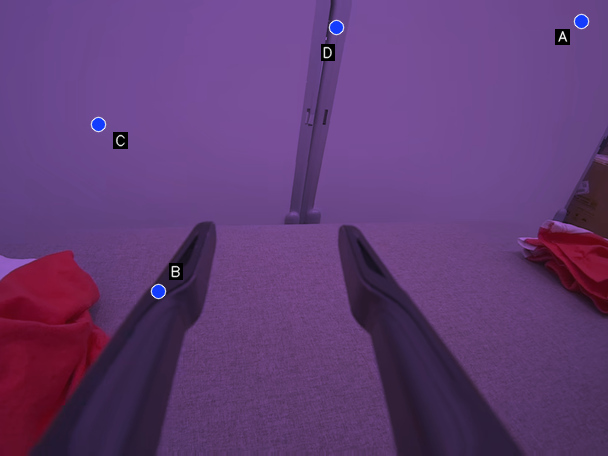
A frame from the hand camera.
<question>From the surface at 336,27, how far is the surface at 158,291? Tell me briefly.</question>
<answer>Straight-line distance, the surface at 336,27 to the surface at 158,291: 25.8 inches.</answer>
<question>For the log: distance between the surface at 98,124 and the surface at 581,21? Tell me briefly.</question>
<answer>Straight-line distance, the surface at 98,124 to the surface at 581,21: 42.5 inches.</answer>
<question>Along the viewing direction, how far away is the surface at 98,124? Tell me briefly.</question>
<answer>Seen from the camera, the surface at 98,124 lies at a depth of 19.0 inches.</answer>
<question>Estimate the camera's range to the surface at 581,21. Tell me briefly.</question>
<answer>The surface at 581,21 is at a depth of 28.5 inches.</answer>
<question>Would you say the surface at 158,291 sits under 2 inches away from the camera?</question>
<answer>nope</answer>
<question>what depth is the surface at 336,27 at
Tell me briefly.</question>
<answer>Along the camera's viewing axis, the surface at 336,27 is 22.9 inches out.</answer>
